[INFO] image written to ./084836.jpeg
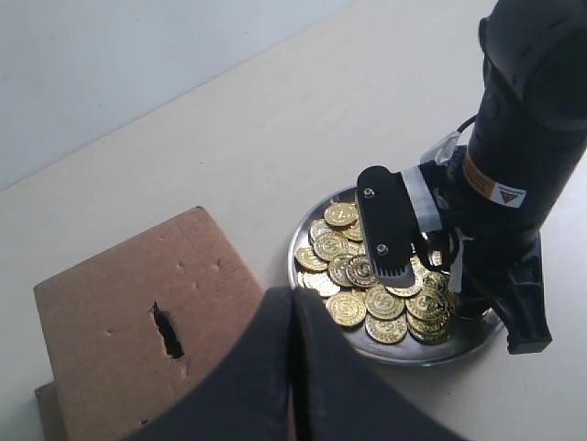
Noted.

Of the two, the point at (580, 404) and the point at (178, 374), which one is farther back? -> point at (580, 404)
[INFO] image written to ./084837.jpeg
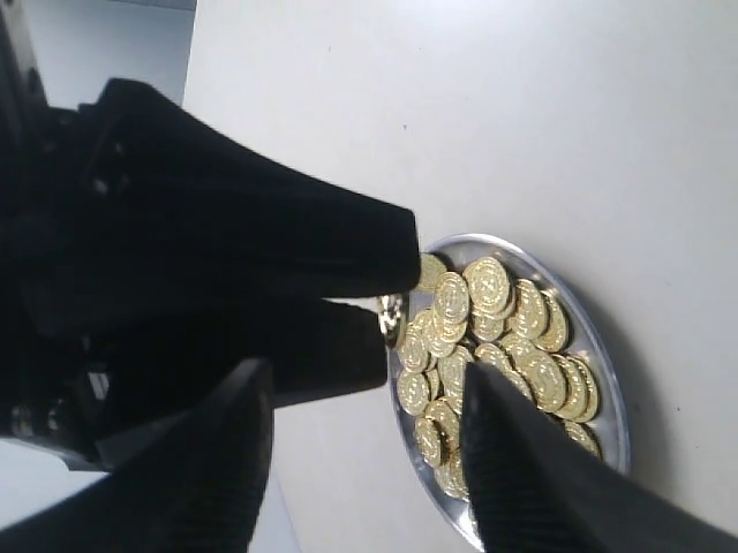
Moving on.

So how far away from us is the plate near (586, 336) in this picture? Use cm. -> 29.7
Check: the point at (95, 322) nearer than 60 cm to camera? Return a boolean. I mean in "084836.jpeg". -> True
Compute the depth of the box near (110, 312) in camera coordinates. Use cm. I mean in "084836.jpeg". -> 29.7
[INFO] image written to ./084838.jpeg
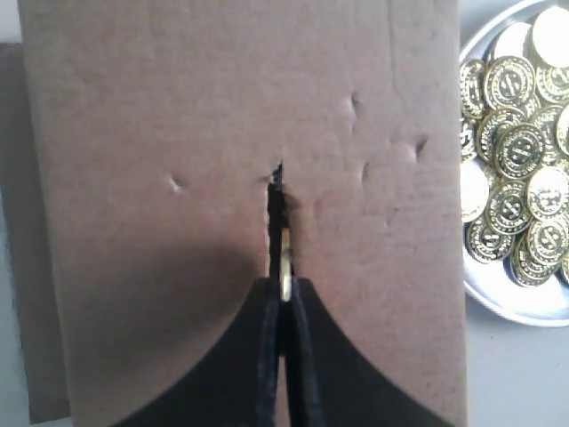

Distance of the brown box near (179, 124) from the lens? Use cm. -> 13.0
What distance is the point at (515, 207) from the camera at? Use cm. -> 27.8
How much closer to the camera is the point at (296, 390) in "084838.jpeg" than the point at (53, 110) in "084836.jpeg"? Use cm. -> 49.3
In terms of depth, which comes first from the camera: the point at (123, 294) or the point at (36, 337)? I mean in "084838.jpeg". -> point at (123, 294)
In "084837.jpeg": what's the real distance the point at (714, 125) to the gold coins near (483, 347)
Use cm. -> 18.4
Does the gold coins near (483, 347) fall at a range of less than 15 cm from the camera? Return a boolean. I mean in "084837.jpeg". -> False
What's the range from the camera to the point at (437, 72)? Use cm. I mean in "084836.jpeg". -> 65.6
